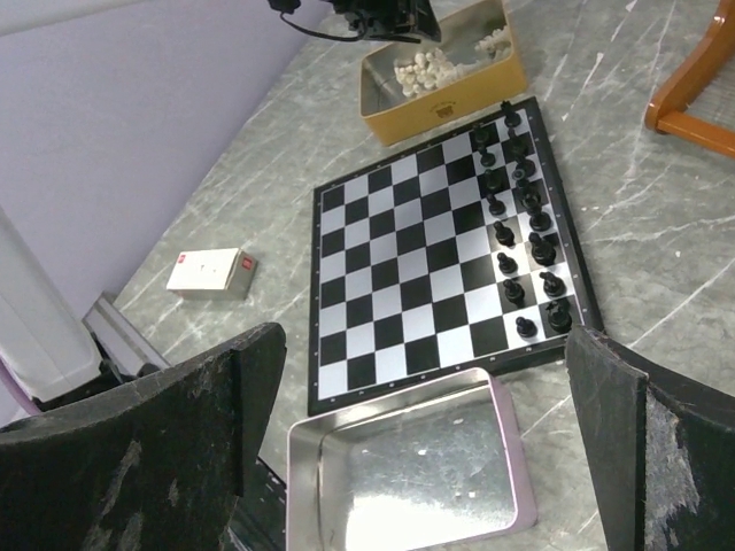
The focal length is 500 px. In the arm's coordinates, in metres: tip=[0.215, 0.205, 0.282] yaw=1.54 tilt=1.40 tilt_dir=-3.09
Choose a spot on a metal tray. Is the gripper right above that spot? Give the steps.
Metal tray: pixel (408, 475)
Spot straight below the gripper: (586, 463)
Gap right in the picture ≈ -0.148 m
Gap up in the picture ≈ -0.003 m
Picture right, in the arm's axes = (cos(yaw), sin(yaw)) = (cos(1.54), sin(1.54)) = (0.031, 1.000)
Picture up, in the arm's axes = (-sin(yaw), cos(yaw)) = (-1.000, 0.031)
Move = gap right × picture right + gap up × picture up = -0.148 × (0.031, 1.000) + (-0.003) × (-1.000, 0.031) = (-0.002, -0.148) m
New position = tip + move = (0.215, 0.205) + (-0.002, -0.148) = (0.213, 0.057) m
Distance to move = √((-0.002)² + (-0.148)²) = 0.148 m
Lined up (within 0.02 m)? 0.148 ≥ 0.02, so no
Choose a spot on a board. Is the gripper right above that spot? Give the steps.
Board: pixel (411, 310)
Spot straight below the gripper: (586, 463)
Gap right in the picture ≈ -0.142 m
Gap up in the picture ≈ 0.143 m
Picture right, in the arm's axes = (cos(yaw), sin(yaw)) = (cos(1.54), sin(1.54)) = (0.031, 1.000)
Picture up, in the arm's axes = (-sin(yaw), cos(yaw)) = (-1.000, 0.031)
Move = gap right × picture right + gap up × picture up = -0.142 × (0.031, 1.000) + 0.143 × (-1.000, 0.031) = (-0.147, -0.138) m
New position = tip + move = (0.215, 0.205) + (-0.147, -0.138) = (0.068, 0.067) m
Distance to move = √((-0.147)² + (-0.138)²) = 0.202 m
Lined up (within 0.02 m)? 0.202 ≥ 0.02, so no
